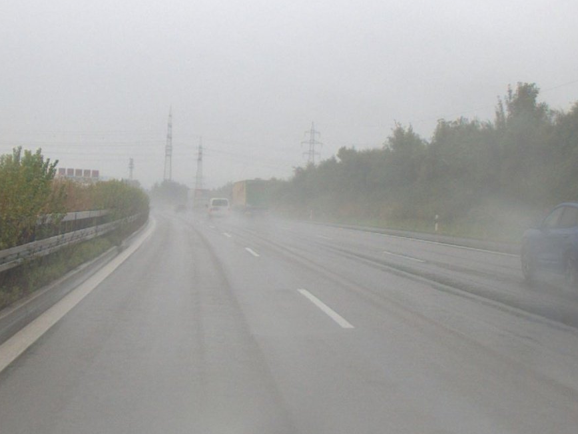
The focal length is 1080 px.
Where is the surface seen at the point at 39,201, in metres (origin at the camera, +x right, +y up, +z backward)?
(-4.04, 0.25, -17.21)

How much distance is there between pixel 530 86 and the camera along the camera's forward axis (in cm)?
7228

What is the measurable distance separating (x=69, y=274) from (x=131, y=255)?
9.97 metres

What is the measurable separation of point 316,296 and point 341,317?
9.87 feet

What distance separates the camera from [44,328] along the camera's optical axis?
12.9 meters

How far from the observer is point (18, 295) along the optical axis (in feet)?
50.2

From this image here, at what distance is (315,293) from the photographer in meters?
18.6

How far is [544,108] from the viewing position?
2755 inches

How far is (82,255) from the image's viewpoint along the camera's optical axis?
2439 cm

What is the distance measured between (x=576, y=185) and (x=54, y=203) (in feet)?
128

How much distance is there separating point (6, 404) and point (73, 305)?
304 inches

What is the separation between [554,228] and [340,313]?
28.4 ft

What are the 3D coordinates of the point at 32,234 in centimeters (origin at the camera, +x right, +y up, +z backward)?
(-425, -27, -1766)

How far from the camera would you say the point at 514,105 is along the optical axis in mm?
70506

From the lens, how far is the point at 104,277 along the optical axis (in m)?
21.6

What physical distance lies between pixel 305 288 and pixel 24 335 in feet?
26.4

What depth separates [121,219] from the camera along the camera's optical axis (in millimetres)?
39549

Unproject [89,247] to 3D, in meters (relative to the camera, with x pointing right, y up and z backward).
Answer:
(-4.88, -0.72, -26.13)
